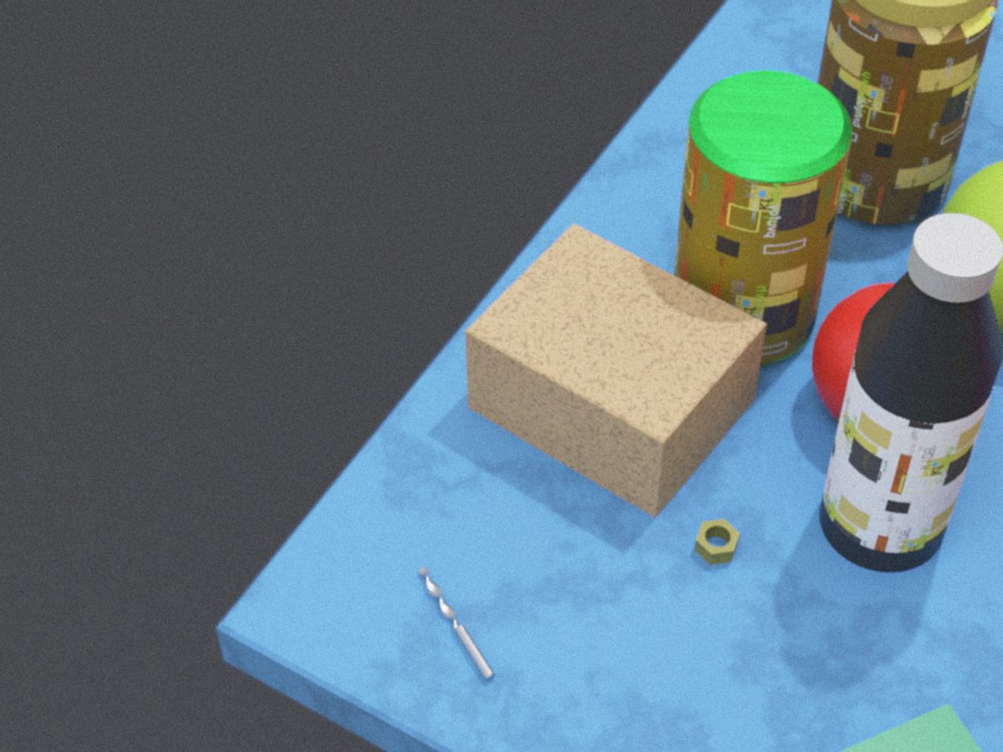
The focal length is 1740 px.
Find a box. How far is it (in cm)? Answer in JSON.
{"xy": [613, 367], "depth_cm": 71.2}
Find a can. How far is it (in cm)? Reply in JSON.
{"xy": [763, 199], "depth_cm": 69.6}
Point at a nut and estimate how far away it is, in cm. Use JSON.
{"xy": [720, 532], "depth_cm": 71.9}
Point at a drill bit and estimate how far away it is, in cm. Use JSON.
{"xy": [459, 628], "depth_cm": 69.1}
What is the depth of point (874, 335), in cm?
63.0
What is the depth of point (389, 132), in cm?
200.3
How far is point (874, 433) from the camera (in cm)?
65.1
